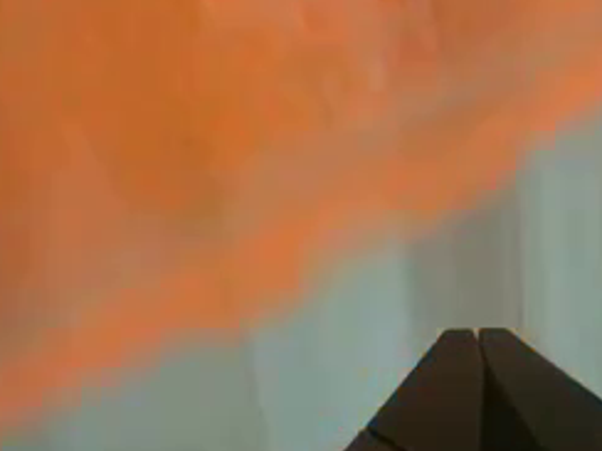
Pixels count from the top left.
From this vantage point, how far off is the spot at pixel (371,18) in millimeters?
=> 195 mm.
Is the spot at pixel (432,11) less than 270 mm from the camera? (yes/no)
=> Yes.
Work out how far the spot at pixel (368,134) is from the camera's viewpoint. Give it in millimeters.
=> 203 mm.
